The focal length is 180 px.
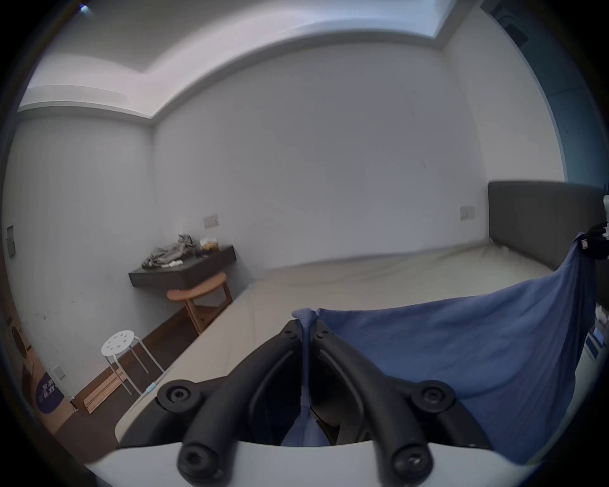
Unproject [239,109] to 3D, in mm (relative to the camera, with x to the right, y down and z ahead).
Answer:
(-553, -1139, 1179)

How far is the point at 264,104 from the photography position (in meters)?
1.139

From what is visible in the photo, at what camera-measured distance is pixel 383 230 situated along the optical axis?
1236mm

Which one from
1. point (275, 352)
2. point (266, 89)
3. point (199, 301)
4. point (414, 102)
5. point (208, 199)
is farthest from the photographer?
point (199, 301)

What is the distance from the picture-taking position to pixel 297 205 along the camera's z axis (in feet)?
4.295

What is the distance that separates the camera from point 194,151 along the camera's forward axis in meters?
1.341

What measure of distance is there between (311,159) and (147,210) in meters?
1.770

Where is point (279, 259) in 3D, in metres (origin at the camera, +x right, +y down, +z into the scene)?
(-0.204, 0.123, 1.444)

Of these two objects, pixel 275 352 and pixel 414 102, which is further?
pixel 414 102

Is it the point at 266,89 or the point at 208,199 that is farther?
the point at 208,199

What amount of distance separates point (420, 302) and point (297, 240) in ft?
3.124

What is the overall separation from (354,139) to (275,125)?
0.606 metres

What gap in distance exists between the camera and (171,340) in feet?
4.322

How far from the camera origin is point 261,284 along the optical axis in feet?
3.914

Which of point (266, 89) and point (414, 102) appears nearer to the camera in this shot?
point (414, 102)

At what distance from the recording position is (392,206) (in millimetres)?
1183

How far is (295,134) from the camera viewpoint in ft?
3.853

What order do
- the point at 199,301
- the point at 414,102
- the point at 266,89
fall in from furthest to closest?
the point at 199,301 → the point at 266,89 → the point at 414,102

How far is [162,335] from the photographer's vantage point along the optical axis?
135.7 cm

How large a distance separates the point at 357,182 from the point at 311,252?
0.621 metres

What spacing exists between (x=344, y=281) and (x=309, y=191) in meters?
0.679

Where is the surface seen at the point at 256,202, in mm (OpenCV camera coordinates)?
(-384, -327, 1362)

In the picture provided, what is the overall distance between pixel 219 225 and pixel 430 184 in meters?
1.755
